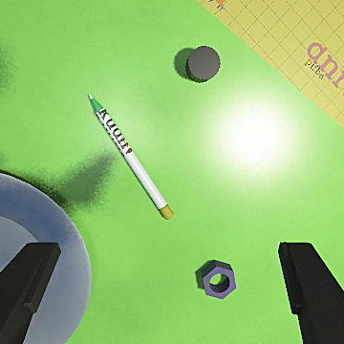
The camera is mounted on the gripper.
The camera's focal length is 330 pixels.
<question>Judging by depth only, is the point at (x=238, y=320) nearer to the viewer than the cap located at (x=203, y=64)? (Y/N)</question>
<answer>N</answer>
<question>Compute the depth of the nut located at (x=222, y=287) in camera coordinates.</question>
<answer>27.3 cm</answer>
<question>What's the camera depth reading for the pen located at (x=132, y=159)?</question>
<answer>25.0 cm</answer>
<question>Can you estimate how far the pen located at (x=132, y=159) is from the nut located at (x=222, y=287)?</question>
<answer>13.0 cm</answer>
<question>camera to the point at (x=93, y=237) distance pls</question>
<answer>26.7 cm</answer>
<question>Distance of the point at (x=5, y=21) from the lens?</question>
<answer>23.8 cm</answer>
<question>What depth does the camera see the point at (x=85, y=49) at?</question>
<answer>24.3 cm</answer>
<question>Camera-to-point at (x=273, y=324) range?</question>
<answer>28.9 cm</answer>
